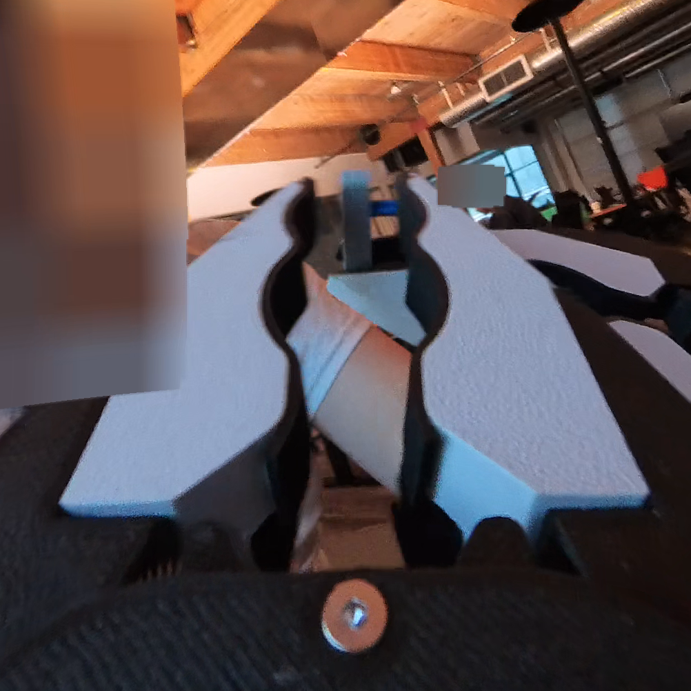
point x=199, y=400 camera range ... 7.9 centimetres
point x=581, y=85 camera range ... 266.5 centimetres
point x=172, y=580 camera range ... 5.9 centimetres
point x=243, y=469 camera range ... 7.3 centimetres
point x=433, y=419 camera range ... 7.6 centimetres
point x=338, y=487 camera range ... 303.3 centimetres
